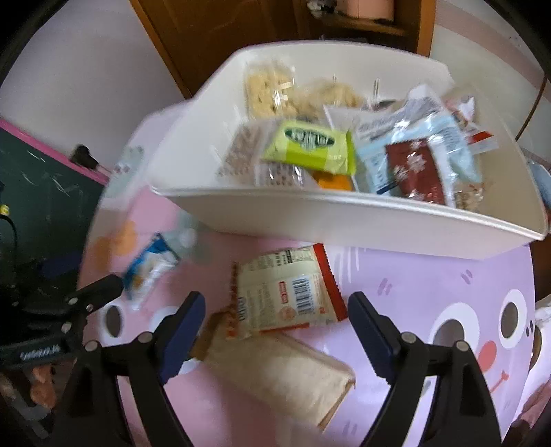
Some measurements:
**Question:** depth from camera for the plain tan packet at (282, 375)
I need it in inches. Tell me briefly.
**Answer:** About 5.1 inches from the camera.

**Question:** Depth estimate for the white bin at (344, 220), please. I need it in inches. Tell me briefly.
**Answer:** Roughly 4.6 inches.

**Question:** What's the straight distance from pixel (385, 150) over to the green packet at (310, 146) (inches)? Answer in a sentence.
**Answer:** It's about 2.4 inches.

**Question:** If I'm looking through this camera, how far away is the green packet at (310, 146) (inches)? Tell me briefly.
**Answer:** Looks like 5.7 inches.

**Question:** Does pixel (380, 181) fall at a range of less than 2 inches from the camera?
**Answer:** no

**Question:** i need the depth for pixel (419, 185)
I need it in inches. Tell me briefly.
**Answer:** Maybe 4.9 inches.

**Question:** How far is pixel (154, 183) from me, looking through this camera (inches)? Tell me briefly.
**Answer:** Around 5.0 inches.

**Question:** For my depth test, please say which of pixel (125, 313) and pixel (385, 150) is the farther object. Tell me briefly.
**Answer:** Pixel (125, 313), by depth.

